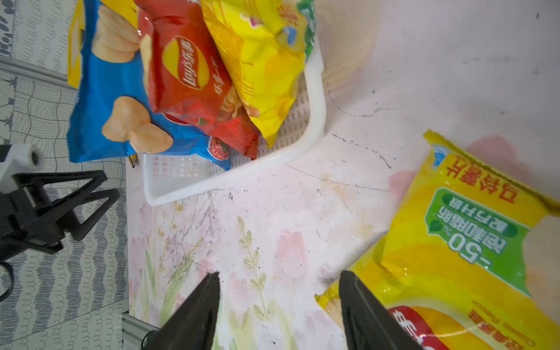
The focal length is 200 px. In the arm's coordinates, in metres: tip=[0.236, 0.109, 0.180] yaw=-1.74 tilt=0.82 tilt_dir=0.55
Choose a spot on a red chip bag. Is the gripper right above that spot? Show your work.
Red chip bag: at (191, 91)
Where the gripper would land: (361, 232)
Offset right in the picture ~ -0.089 m
Offset up in the picture ~ 0.118 m
Picture right, in the arm's axes = (cos(yaw), sin(yaw)) = (cos(-1.74), sin(-1.74)) = (-0.168, -0.986)
Picture up, in the arm's axes = (-sin(yaw), cos(yaw)) = (0.986, -0.168)
Move = offset right * picture right + offset up * picture up = -0.089 * (-0.168, -0.986) + 0.118 * (0.986, -0.168) = (0.131, 0.068) m
New position = tip + move = (0.236, 0.109) + (0.131, 0.068) = (0.367, 0.177) m
Length of the move = sqrt(0.131**2 + 0.068**2) = 0.148 m
Lined up (within 0.02 m)? 0.148 >= 0.02, so no
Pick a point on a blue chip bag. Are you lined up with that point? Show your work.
Blue chip bag: at (109, 80)
Where the gripper would land: (361, 232)
Offset right in the picture ~ -0.196 m
Offset up in the picture ~ 0.148 m
Picture right, in the arm's axes = (cos(yaw), sin(yaw)) = (cos(-1.74), sin(-1.74)) = (-0.168, -0.986)
Picture up, in the arm's axes = (-sin(yaw), cos(yaw)) = (0.986, -0.168)
Move = offset right * picture right + offset up * picture up = -0.196 * (-0.168, -0.986) + 0.148 * (0.986, -0.168) = (0.179, 0.168) m
New position = tip + move = (0.236, 0.109) + (0.179, 0.168) = (0.415, 0.277) m
Length of the move = sqrt(0.179**2 + 0.168**2) = 0.245 m
Lined up (within 0.02 m)? 0.245 >= 0.02, so no
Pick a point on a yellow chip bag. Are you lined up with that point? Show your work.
Yellow chip bag: at (459, 271)
Where the gripper would land: (361, 232)
Offset right in the picture ~ 0.077 m
Offset up in the picture ~ -0.006 m
Picture right, in the arm's axes = (cos(yaw), sin(yaw)) = (cos(-1.74), sin(-1.74)) = (-0.168, -0.986)
Picture up, in the arm's axes = (-sin(yaw), cos(yaw)) = (0.986, -0.168)
Move = offset right * picture right + offset up * picture up = 0.077 * (-0.168, -0.986) + (-0.006) * (0.986, -0.168) = (-0.019, -0.075) m
New position = tip + move = (0.236, 0.109) + (-0.019, -0.075) = (0.217, 0.034) m
Length of the move = sqrt((-0.019)**2 + (-0.075)**2) = 0.077 m
Lined up (within 0.02 m)? 0.077 >= 0.02, so no
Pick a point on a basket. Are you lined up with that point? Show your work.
Basket: at (178, 176)
Where the gripper would land: (361, 232)
Offset right in the picture ~ -0.319 m
Offset up in the picture ~ 0.072 m
Picture right, in the arm's axes = (cos(yaw), sin(yaw)) = (cos(-1.74), sin(-1.74)) = (-0.168, -0.986)
Picture up, in the arm's axes = (-sin(yaw), cos(yaw)) = (0.986, -0.168)
Move = offset right * picture right + offset up * picture up = -0.319 * (-0.168, -0.986) + 0.072 * (0.986, -0.168) = (0.125, 0.302) m
New position = tip + move = (0.236, 0.109) + (0.125, 0.302) = (0.361, 0.411) m
Length of the move = sqrt(0.125**2 + 0.302**2) = 0.327 m
Lined up (within 0.02 m)? 0.327 >= 0.02, so no
